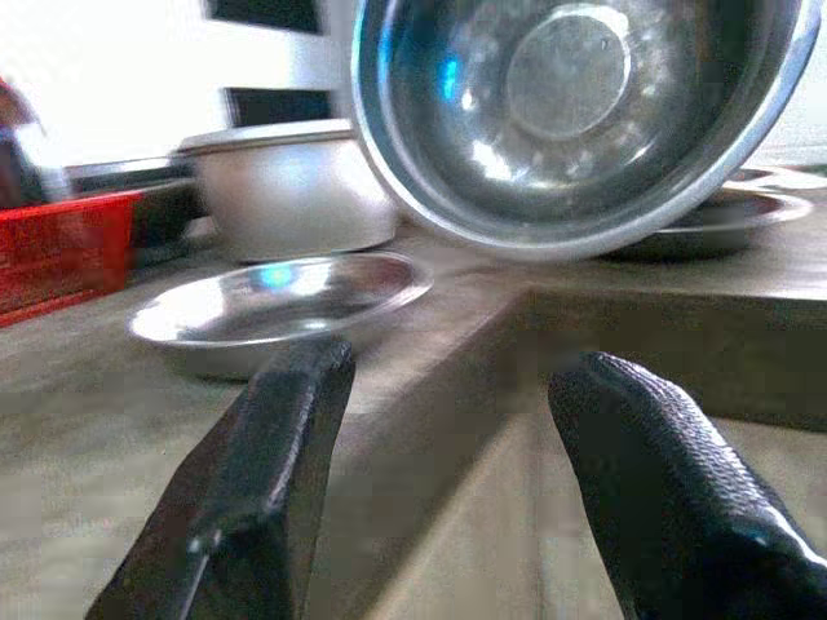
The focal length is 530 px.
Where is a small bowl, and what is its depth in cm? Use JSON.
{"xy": [220, 326], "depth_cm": 31.1}
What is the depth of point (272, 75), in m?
0.872
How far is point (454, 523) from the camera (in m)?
0.289
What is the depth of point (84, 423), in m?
0.227
